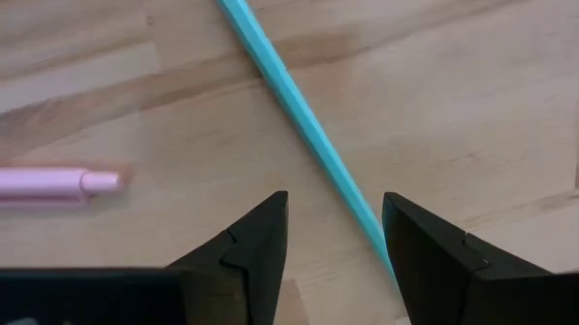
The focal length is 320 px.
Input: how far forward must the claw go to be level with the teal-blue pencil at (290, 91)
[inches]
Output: approx. 0.4 in
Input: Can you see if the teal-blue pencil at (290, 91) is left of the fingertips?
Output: yes
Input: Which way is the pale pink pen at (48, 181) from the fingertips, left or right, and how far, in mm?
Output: 98 mm left
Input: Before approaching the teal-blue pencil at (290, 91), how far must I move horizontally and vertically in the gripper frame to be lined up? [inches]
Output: 0.7 in left and 1.5 in up
